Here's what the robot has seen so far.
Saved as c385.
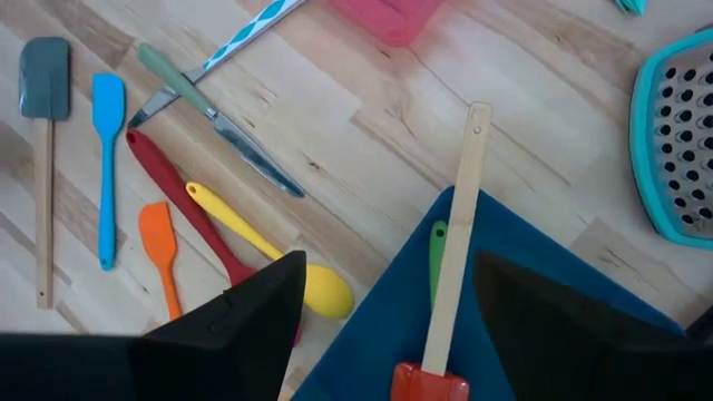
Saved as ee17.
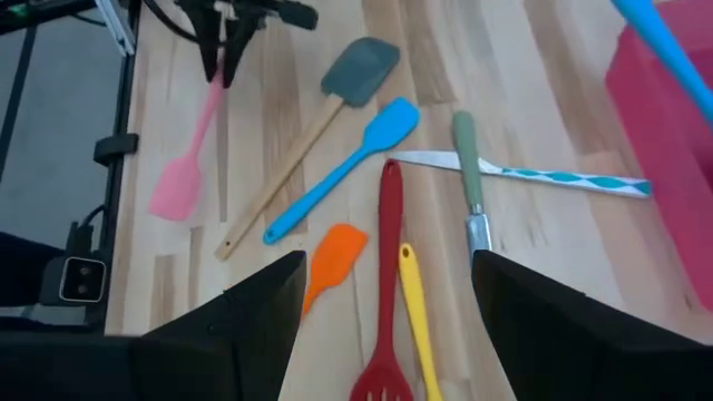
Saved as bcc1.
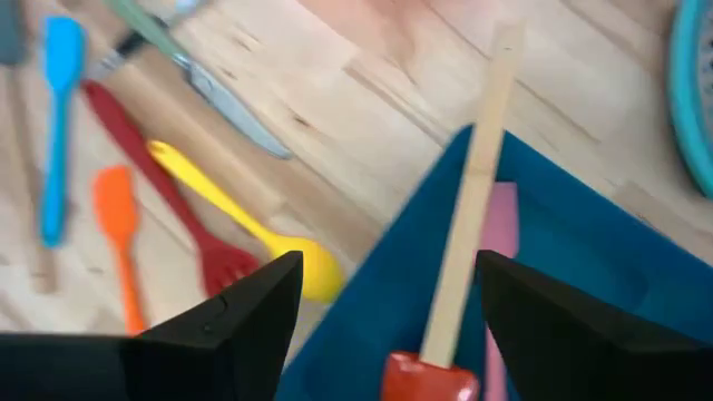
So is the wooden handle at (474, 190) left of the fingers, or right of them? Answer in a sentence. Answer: It's right for the wooden handle at (474, 190).
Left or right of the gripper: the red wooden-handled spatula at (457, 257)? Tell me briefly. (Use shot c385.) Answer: Right!
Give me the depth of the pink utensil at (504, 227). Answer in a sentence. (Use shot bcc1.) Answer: The pink utensil at (504, 227) sits about 26.2cm away.
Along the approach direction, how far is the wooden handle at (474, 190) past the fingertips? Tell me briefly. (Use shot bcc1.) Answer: Looks like 10.2cm.
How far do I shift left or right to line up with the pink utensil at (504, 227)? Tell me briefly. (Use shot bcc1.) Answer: Roughly 9.7cm right for the pink utensil at (504, 227).
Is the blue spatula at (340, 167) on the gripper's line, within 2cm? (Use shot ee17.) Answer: no
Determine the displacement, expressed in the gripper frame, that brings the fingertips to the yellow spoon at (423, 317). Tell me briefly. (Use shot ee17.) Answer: Approximately 4.6cm right, 14.7cm down and 16.0cm forward.
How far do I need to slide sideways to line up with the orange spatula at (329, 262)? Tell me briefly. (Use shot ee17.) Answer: 3.7cm left, more or less.
